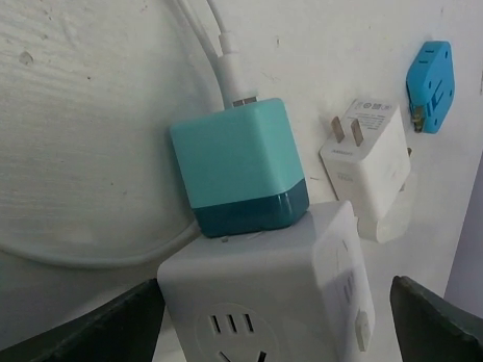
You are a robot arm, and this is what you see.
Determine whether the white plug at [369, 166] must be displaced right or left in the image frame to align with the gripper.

left

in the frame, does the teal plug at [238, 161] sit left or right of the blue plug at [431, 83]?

left

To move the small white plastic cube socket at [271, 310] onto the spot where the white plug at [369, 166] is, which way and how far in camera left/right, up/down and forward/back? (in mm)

48 right; 58 up; 102 forward

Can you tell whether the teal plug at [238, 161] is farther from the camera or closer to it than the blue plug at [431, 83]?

closer

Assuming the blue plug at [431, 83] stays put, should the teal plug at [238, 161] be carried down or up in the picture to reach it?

up

